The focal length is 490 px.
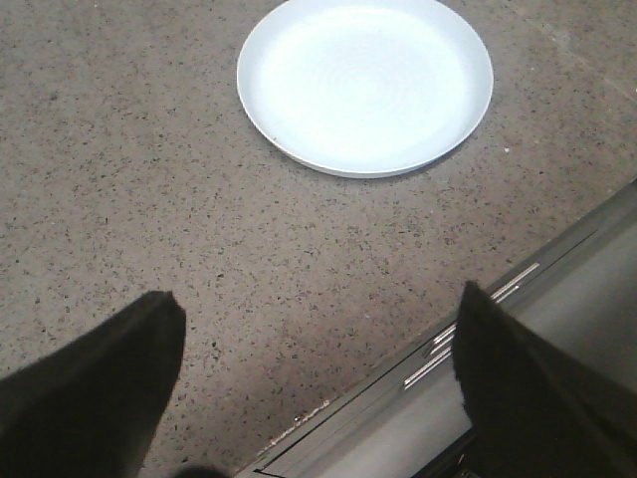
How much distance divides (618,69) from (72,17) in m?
0.443

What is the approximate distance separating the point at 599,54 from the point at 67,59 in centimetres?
41.9

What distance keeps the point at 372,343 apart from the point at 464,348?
0.178 meters

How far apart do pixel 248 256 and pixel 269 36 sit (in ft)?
0.592

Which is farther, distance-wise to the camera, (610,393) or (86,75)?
(86,75)

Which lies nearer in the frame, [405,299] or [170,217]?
[405,299]

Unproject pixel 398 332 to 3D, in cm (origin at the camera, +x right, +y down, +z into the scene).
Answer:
(4.6, 6.7, 28.2)

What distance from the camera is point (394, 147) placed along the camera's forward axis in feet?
1.112

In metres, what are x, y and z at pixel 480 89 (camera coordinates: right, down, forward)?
(0.115, -0.091, 0.351)

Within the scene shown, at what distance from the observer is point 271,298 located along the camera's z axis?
292mm

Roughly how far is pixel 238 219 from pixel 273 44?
150 millimetres

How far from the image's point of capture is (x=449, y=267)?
0.301 meters

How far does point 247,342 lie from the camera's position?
280 mm

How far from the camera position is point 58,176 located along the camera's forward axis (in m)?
0.337

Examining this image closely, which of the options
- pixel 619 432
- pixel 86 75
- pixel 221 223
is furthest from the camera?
pixel 86 75

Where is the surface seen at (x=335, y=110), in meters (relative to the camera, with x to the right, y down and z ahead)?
(0.012, -0.078, 0.356)

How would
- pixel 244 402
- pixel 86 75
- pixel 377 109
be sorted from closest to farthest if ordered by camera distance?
pixel 244 402, pixel 377 109, pixel 86 75

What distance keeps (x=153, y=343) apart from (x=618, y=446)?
0.080m

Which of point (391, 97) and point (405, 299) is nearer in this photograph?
point (405, 299)

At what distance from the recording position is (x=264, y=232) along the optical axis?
31.3 centimetres

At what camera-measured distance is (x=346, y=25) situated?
0.395 meters

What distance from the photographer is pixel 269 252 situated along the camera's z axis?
30.7cm

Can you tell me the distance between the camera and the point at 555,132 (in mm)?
348
